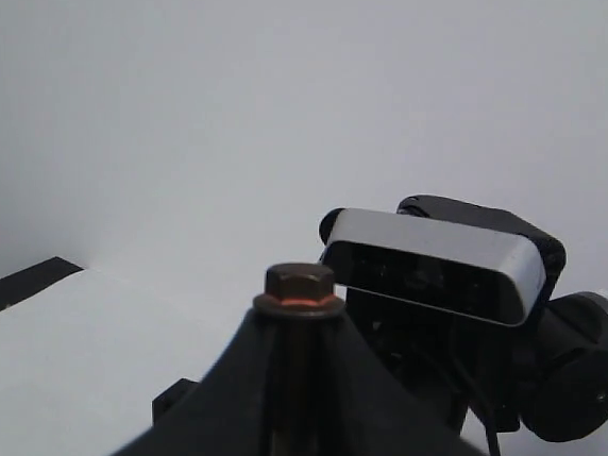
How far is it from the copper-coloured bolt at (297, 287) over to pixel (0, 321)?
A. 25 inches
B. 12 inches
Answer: A
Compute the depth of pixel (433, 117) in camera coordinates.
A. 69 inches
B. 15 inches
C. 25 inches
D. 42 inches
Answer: C
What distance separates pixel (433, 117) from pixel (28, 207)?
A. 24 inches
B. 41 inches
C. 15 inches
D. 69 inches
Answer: A
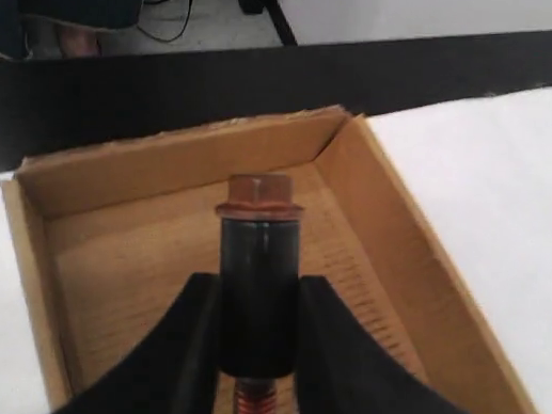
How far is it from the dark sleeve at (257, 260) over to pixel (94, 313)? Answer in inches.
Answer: 5 inches
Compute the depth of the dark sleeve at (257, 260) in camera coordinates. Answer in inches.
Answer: 4 inches
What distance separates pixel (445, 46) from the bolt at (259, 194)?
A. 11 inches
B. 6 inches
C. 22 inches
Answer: A
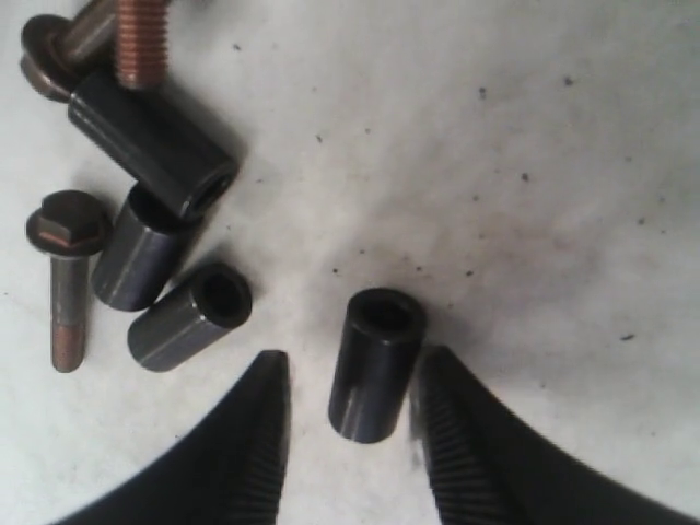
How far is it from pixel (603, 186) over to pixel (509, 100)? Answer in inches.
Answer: 1 inch
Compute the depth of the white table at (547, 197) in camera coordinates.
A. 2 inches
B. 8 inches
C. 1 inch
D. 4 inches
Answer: D
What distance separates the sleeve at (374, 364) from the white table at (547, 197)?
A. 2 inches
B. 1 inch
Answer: A
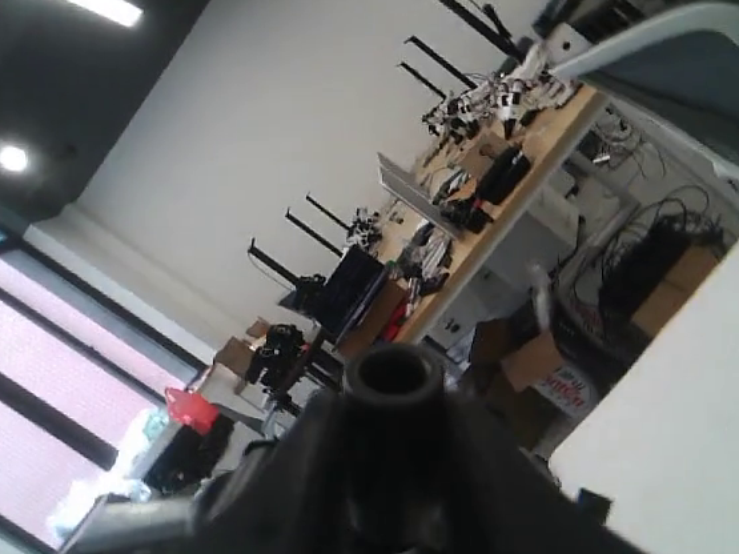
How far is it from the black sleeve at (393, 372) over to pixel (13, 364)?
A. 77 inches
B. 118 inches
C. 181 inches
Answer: C
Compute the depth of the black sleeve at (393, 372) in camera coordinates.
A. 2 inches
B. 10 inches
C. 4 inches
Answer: C
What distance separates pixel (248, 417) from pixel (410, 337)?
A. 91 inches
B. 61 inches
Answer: A
